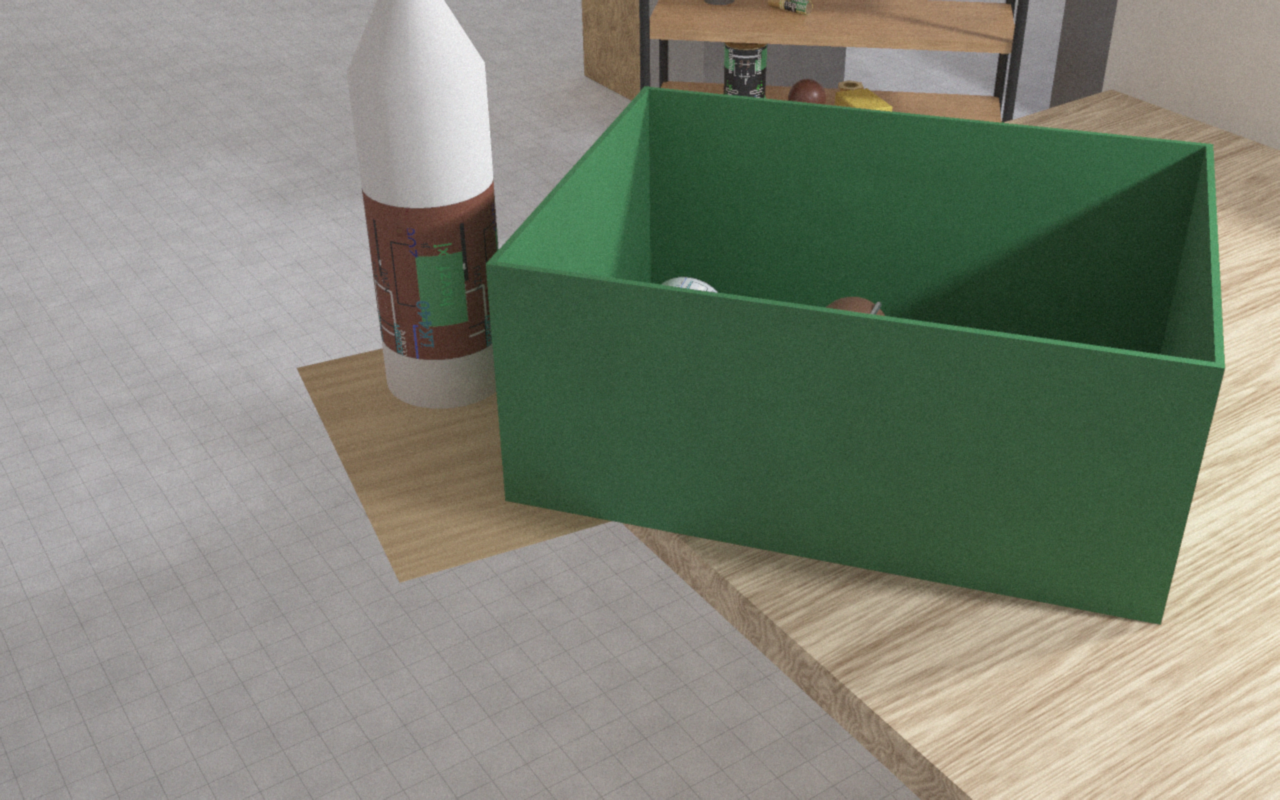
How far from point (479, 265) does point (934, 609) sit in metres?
0.376

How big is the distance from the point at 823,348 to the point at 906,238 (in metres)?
0.304

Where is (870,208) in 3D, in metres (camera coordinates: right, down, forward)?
(0.170, -0.141, 1.034)

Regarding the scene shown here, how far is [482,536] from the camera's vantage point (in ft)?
2.841

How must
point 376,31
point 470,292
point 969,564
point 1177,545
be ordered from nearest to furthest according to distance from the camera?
point 1177,545, point 969,564, point 376,31, point 470,292

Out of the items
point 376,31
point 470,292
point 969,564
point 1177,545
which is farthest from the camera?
point 470,292

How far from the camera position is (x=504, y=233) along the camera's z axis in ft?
8.566

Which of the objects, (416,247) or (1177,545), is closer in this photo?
(1177,545)

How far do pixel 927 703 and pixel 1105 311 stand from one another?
1.322ft

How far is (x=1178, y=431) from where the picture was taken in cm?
72.4

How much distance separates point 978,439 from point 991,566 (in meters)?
0.087

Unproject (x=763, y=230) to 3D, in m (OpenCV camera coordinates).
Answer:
(0.094, -0.130, 1.071)

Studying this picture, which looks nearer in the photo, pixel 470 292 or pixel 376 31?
pixel 376 31

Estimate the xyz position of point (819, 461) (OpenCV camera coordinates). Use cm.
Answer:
(10.3, 3.5, 80.4)

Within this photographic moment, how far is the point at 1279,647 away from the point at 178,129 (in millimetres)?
2766

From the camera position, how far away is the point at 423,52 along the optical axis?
0.862 metres

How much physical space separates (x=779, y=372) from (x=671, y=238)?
0.341 m

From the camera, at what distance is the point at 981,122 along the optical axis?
3.199 ft

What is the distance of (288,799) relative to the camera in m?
1.478

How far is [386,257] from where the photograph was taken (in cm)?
93.4

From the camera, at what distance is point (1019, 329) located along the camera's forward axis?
3.437 feet

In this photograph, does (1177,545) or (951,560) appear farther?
(951,560)

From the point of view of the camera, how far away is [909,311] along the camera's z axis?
1068mm
